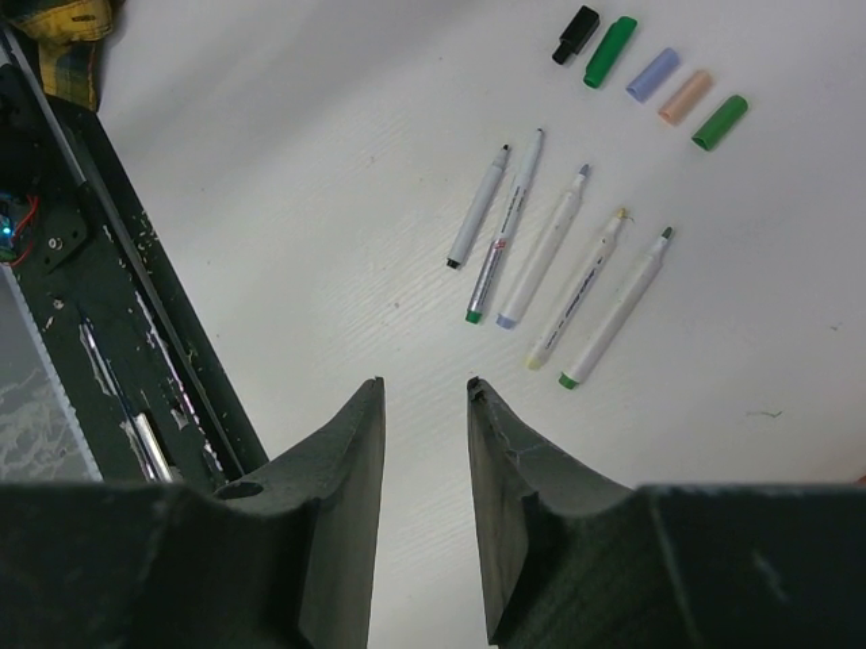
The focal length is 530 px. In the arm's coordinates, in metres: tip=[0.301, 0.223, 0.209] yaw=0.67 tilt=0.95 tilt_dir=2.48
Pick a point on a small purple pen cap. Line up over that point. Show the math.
Small purple pen cap: pixel (656, 73)
Going straight down, the gripper lands at: (525, 360)
Error right in the image ≈ 0.080 m
Error up in the image ≈ 0.169 m
Image right, in the arm's axes = (cos(yaw), sin(yaw)) = (cos(0.67), sin(0.67)) = (0.784, 0.621)
Image up, in the arm's axes = (-sin(yaw), cos(yaw)) = (-0.621, 0.784)
Move = error right × image right + error up × image up = 0.080 × (0.784, 0.621) + 0.169 × (-0.621, 0.784) = (-0.042, 0.182) m
Target = tip + move = (0.301, 0.223) + (-0.042, 0.182) = (0.259, 0.405) m
Length of the move = √((-0.042)² + 0.182²) = 0.187 m
Lined up before moving (within 0.02 m)? 0.187 ≥ 0.02, so no
